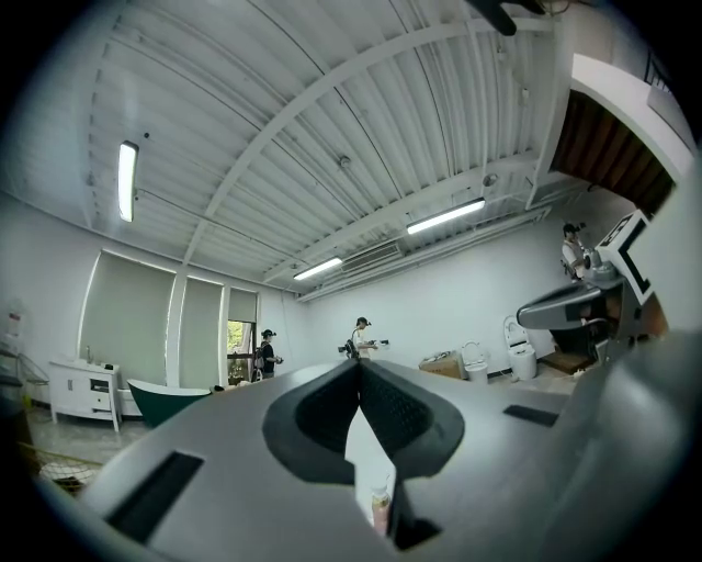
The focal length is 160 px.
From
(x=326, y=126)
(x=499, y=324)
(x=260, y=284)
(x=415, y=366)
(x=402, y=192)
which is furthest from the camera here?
(x=260, y=284)

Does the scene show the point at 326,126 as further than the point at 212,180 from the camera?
No

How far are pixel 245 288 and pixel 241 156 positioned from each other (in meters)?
2.986

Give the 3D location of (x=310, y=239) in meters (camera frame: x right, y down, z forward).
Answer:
(-0.734, -0.664, 2.684)

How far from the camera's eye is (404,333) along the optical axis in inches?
124.47

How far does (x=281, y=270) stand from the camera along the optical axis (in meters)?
3.135

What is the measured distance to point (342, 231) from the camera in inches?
99.28

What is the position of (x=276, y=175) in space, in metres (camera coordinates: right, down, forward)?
(-0.834, -1.121, 1.509)

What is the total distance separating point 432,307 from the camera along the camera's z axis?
299.8 cm

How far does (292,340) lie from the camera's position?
3835 millimetres

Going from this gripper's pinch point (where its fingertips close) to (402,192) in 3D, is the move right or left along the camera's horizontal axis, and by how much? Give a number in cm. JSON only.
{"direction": "right", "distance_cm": 61.6}

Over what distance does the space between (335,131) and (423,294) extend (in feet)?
9.836

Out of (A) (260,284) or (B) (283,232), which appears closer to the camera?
(B) (283,232)

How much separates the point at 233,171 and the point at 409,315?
3481 millimetres

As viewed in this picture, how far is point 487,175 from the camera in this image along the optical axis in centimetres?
139.4

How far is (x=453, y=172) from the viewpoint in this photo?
5.665 ft

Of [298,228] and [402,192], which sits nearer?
[402,192]

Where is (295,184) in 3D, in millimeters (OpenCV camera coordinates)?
(-672, -1075, 1675)

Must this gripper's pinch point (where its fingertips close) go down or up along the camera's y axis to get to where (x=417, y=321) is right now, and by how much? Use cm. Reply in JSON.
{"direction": "down", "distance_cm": 77.2}

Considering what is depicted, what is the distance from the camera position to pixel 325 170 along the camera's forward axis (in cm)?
158.8

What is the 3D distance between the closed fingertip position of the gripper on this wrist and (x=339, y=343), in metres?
4.051

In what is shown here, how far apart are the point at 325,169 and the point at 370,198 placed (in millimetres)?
720

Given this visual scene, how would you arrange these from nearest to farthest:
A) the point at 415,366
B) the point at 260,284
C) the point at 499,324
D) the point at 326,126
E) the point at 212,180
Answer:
the point at 326,126, the point at 212,180, the point at 499,324, the point at 415,366, the point at 260,284

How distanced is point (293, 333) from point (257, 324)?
0.956m

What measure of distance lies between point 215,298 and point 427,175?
4171mm

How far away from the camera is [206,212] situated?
4.849ft

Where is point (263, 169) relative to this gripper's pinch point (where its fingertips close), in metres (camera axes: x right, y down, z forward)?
(-0.953, -1.196, 1.298)
